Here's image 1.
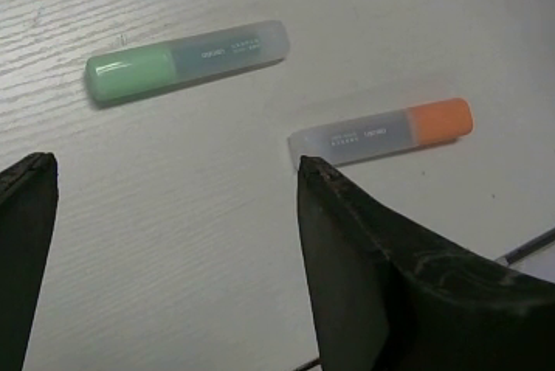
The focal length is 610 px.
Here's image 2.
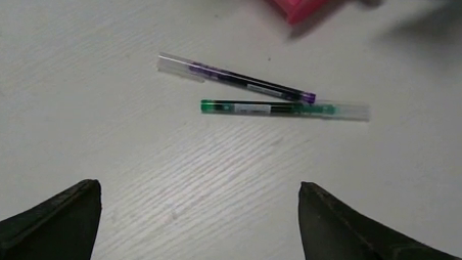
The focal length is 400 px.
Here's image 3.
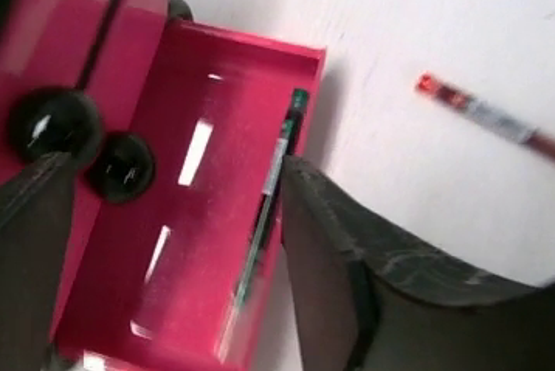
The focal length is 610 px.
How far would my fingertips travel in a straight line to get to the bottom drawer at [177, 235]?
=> 6.9 in.
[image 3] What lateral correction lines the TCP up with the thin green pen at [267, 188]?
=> 1.6 in to the right.
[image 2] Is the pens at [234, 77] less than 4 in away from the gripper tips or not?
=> No.
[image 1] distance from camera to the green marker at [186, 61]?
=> 13.0 in.
